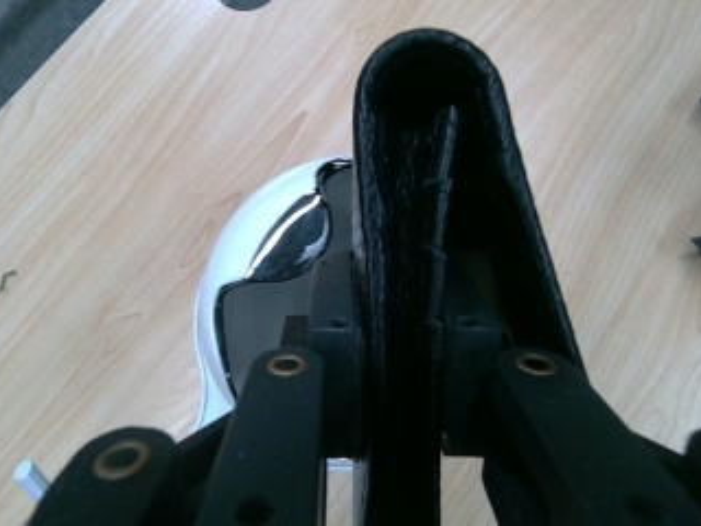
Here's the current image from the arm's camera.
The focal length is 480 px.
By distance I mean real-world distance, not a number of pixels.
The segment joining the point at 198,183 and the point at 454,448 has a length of 27.4 cm.
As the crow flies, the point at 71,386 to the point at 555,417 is 30.3 cm.
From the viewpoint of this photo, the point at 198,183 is 31.3 cm away.
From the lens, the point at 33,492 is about 16.9 cm away.
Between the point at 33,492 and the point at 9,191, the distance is 23.2 cm.
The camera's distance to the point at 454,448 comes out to 8.1 cm.
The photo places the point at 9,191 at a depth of 31.8 cm.
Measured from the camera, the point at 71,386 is 28.4 cm away.
